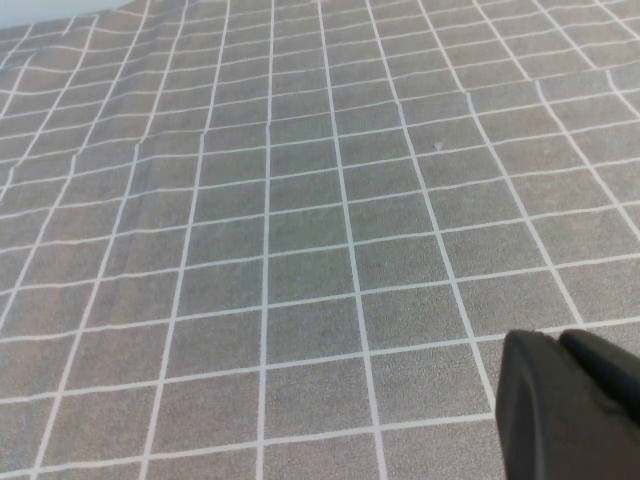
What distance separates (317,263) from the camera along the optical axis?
0.321 metres

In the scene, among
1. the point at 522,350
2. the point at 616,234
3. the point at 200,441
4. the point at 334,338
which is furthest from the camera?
the point at 616,234

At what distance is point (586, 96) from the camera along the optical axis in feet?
1.364

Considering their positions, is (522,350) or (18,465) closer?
(522,350)

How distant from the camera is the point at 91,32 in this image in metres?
0.618

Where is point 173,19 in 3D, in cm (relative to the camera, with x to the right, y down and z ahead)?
(-14.5, -23.7, 61.9)

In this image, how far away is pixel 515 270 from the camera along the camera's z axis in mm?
301

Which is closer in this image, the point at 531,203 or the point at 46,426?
the point at 46,426

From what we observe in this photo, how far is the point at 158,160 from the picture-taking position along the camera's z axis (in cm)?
41.7

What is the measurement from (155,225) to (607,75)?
32.9 cm

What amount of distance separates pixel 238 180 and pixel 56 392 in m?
0.171

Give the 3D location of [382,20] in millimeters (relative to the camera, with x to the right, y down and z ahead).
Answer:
(60, -212, 555)

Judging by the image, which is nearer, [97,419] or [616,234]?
[97,419]

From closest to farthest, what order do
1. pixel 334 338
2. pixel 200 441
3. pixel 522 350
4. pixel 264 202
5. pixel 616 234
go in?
pixel 522 350 → pixel 200 441 → pixel 334 338 → pixel 616 234 → pixel 264 202

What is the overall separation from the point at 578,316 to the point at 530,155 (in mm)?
132

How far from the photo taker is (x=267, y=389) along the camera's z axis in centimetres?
26.3

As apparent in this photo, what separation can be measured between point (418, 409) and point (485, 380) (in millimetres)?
32

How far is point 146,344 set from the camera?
0.291 m

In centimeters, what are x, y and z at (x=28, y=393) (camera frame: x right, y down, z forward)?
(-13.0, 6.3, 27.7)

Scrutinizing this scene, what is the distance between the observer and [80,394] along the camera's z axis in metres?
0.273

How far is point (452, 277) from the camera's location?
0.302 metres

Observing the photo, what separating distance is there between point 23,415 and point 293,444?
12.2 cm

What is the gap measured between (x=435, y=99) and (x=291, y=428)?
28.0cm
